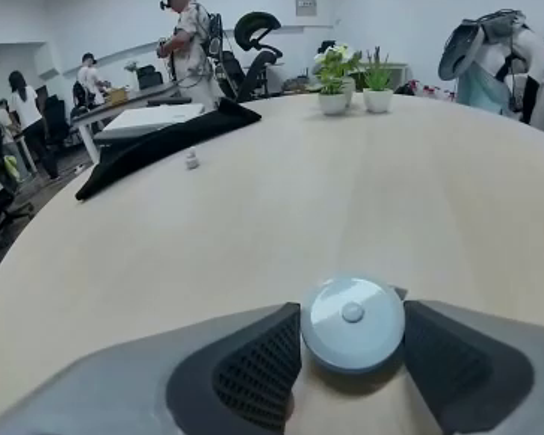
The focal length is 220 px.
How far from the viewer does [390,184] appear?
202 mm

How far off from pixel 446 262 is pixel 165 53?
2.494 metres

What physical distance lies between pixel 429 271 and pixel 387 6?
4.218m

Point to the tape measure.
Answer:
[353, 328]

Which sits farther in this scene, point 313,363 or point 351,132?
point 351,132

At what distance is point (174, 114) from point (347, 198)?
3.468ft

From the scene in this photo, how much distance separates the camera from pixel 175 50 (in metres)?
1.750

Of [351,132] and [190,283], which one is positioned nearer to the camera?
[190,283]

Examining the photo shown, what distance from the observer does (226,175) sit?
11.35 inches

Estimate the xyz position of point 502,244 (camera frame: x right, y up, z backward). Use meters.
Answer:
(0.166, -0.026, -0.111)

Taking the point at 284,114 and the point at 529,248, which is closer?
the point at 529,248

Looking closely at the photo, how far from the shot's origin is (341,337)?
0.306 ft

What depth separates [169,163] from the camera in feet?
1.189

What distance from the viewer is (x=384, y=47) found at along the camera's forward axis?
270.4cm

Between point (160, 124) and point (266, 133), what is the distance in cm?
74.6

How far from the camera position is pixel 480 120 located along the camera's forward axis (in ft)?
1.017

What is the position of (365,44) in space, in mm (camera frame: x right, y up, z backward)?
(1456, 3137, -3132)

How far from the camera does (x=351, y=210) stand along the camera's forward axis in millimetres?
186
